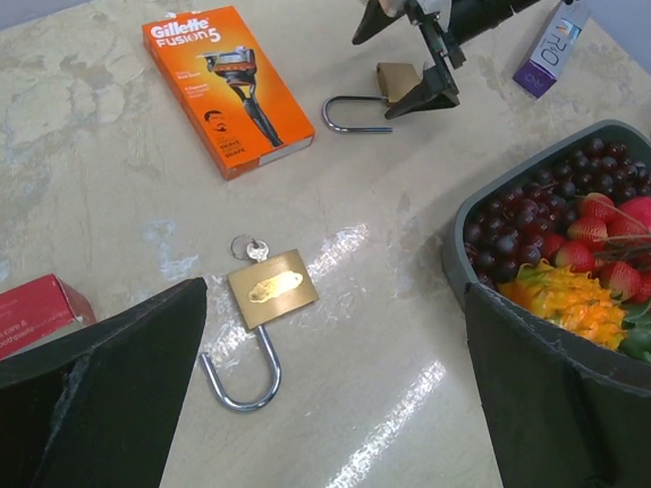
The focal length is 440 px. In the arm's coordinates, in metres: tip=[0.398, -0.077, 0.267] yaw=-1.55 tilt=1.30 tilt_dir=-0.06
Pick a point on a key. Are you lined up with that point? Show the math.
Key: at (251, 247)
Going straight down, the gripper lands at: (265, 373)
Gap right in the picture ≈ -0.022 m
Gap up in the picture ≈ 0.105 m
Picture right, in the arm's axes = (cos(yaw), sin(yaw)) = (cos(-1.55), sin(-1.55)) = (0.021, -1.000)
Picture up, in the arm's axes = (-sin(yaw), cos(yaw)) = (1.000, 0.021)
Move = gap right * picture right + gap up * picture up = -0.022 * (0.021, -1.000) + 0.105 * (1.000, 0.021) = (0.105, 0.024) m
Target = tip + move = (0.398, -0.077) + (0.105, 0.024) = (0.503, -0.053) m
Length of the move = sqrt(0.105^2 + 0.024^2) = 0.108 m
Lined up (within 0.02 m)? 0.108 >= 0.02, so no
